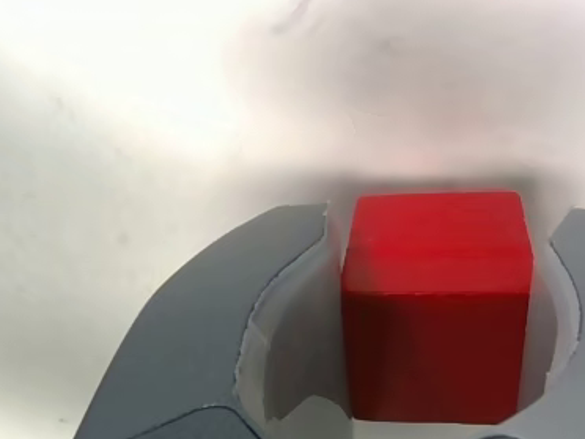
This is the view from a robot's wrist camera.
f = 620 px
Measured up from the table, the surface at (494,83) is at 0 cm.
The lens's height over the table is 16 cm.
